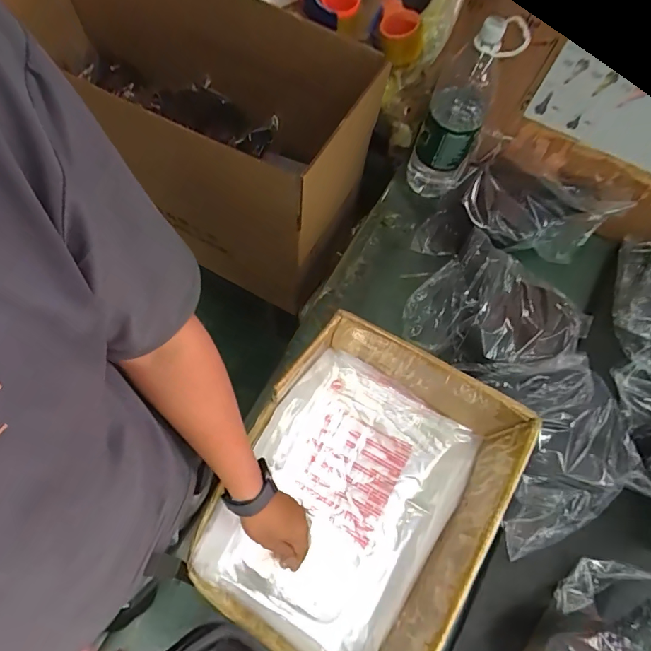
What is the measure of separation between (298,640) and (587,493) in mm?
446

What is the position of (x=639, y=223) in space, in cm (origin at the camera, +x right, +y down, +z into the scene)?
(53.8, -17.3, 79.6)

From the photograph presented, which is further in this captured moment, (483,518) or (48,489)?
(483,518)

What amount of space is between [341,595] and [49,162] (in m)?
0.643

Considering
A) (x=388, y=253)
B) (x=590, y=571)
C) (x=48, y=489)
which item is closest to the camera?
(x=48, y=489)

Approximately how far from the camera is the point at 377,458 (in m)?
0.684

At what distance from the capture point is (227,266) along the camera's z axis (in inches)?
39.98

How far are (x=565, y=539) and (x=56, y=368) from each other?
731 millimetres

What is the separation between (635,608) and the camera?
1.962 feet

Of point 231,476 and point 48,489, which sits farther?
point 231,476

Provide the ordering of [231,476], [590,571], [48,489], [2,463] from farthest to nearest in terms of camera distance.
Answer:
1. [590,571]
2. [231,476]
3. [48,489]
4. [2,463]

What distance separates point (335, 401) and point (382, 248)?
1.057ft

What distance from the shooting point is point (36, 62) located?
18.5 cm

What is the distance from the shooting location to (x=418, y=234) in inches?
33.45

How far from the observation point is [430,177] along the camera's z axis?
0.825 meters

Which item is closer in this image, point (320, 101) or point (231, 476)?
point (231, 476)

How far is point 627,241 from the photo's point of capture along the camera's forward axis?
2.652 feet

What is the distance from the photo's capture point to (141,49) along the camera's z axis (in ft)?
3.048

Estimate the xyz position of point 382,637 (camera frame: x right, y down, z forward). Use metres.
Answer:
(0.076, 0.425, 0.580)

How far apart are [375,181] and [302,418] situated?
605 millimetres

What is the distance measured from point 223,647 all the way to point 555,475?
47.2 cm

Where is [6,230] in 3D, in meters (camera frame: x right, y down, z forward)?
(-0.134, -0.040, 0.179)

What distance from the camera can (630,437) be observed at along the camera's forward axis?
701 mm
